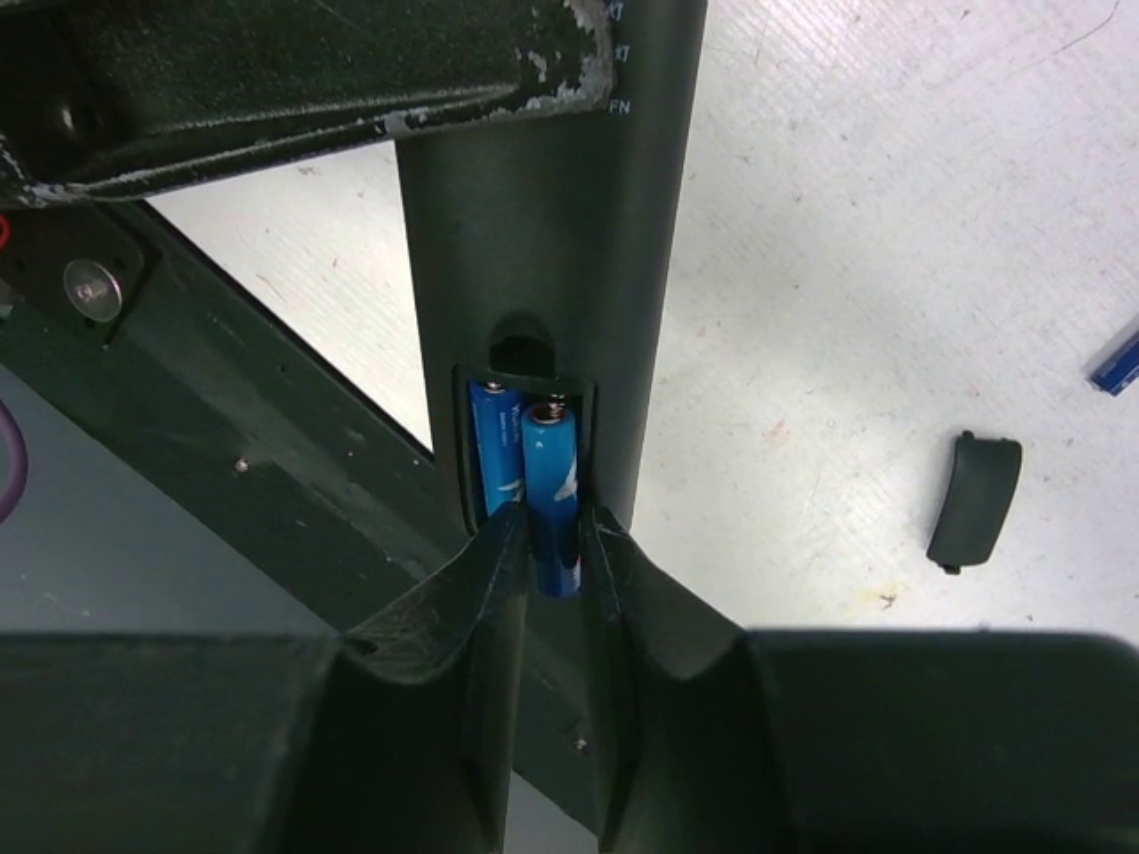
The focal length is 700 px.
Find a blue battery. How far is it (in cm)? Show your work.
Location: (554, 481)
Edges: (525, 498), (576, 496)
Size in pixels = √((576 - 525)² + (498 - 496)²) = 51 px
Real size ≈ 1.1 cm
Depth = focal length · real size / size in pixels = 700 · 1.1 / 51 = 15.1 cm
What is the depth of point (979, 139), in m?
0.238
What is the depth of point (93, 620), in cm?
45.0
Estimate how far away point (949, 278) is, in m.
0.259
